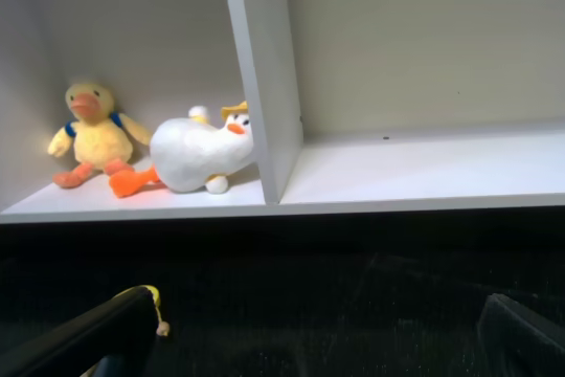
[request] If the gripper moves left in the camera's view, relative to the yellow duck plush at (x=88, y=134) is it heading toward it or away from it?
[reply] toward it
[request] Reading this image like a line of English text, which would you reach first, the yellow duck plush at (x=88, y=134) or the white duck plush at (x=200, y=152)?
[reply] the yellow duck plush
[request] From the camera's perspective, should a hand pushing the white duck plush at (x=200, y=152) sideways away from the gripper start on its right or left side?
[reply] right
